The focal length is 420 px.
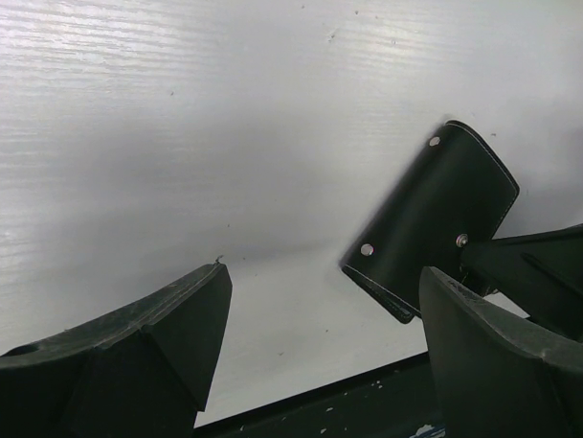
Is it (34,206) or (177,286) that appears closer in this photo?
(177,286)

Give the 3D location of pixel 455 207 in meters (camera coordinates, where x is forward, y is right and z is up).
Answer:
(0.230, 0.094, 0.007)

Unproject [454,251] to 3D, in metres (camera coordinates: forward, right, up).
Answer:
(0.236, 0.096, -0.019)

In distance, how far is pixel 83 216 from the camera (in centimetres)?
17.9

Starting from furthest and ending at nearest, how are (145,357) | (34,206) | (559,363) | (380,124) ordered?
(380,124)
(34,206)
(145,357)
(559,363)

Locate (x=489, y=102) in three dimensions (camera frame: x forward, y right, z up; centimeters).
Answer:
(24.5, 12.2, 7.2)

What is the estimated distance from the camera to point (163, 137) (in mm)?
183

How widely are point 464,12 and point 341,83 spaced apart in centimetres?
8.8

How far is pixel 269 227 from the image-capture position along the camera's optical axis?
0.692 feet

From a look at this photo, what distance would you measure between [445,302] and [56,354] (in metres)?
0.088

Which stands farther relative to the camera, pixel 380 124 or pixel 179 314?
pixel 380 124

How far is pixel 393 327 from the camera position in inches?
10.19

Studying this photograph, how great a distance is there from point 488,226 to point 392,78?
107mm

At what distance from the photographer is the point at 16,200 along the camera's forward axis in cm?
16.9

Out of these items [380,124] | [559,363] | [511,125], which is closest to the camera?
[559,363]

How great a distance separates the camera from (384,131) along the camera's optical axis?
0.222m

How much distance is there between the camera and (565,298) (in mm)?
195

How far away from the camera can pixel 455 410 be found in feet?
0.322

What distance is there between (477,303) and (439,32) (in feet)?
0.580

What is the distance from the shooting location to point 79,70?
16.7 cm

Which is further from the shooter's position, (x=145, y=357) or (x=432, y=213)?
(x=432, y=213)

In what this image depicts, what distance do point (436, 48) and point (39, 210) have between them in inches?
8.07

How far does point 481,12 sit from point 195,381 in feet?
0.782
